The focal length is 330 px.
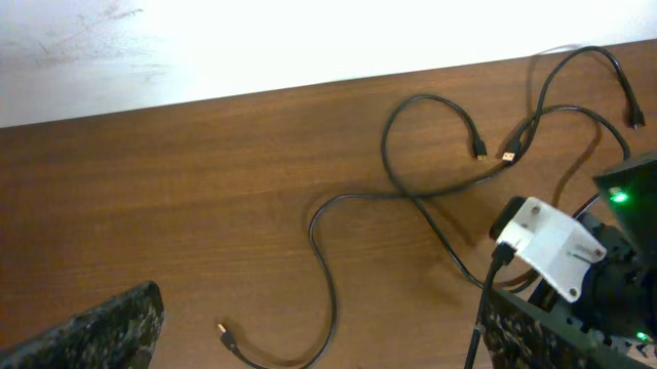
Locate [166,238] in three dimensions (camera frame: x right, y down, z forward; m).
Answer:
(-0.215, 0.070, 0.440)

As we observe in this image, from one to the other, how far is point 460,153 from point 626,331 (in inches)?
10.22

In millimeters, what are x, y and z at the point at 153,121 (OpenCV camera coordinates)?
(-258, -94, 487)

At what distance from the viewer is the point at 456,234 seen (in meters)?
0.415

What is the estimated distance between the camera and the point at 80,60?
384 mm

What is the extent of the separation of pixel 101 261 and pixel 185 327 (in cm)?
14.8

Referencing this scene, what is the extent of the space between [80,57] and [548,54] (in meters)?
0.608

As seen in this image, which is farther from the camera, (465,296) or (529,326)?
(465,296)

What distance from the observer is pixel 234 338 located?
1.317ft

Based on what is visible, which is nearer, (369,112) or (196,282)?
(196,282)

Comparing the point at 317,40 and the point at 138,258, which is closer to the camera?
the point at 317,40

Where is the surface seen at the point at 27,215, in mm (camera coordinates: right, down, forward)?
(-423, 43, 462)

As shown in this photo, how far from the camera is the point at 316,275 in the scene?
0.414 metres

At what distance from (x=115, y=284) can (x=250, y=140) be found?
25.7cm

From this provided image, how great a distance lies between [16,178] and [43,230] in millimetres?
95

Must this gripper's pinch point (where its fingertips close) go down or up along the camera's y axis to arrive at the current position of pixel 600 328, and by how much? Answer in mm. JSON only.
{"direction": "down", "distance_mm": 73}

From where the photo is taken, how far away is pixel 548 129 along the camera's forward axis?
0.442 metres

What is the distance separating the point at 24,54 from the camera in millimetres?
366

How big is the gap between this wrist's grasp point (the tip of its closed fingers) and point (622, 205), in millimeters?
205

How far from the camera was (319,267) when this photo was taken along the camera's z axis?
41.7cm

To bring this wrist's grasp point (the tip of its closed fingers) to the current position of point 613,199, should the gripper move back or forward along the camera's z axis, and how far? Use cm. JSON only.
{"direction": "forward", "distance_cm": 10.5}

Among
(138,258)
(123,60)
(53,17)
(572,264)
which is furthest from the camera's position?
(138,258)

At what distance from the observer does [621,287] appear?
9.18 inches

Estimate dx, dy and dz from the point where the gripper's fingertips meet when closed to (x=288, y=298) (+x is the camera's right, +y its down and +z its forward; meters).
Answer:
(-0.048, 0.106, 0.314)

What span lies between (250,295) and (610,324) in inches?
13.75

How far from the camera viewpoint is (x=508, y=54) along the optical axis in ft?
1.531

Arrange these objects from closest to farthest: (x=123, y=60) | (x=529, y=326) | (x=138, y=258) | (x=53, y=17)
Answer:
(x=529, y=326), (x=53, y=17), (x=123, y=60), (x=138, y=258)
